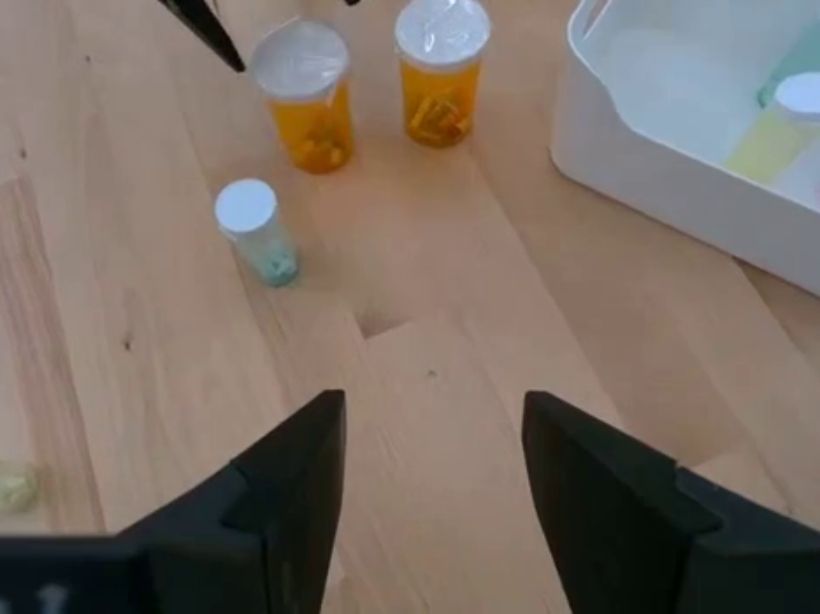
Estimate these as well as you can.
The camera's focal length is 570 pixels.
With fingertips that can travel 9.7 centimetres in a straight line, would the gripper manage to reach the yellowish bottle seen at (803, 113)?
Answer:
No
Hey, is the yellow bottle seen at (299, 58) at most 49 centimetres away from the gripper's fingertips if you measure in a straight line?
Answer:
Yes
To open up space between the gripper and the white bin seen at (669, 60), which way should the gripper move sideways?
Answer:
Left
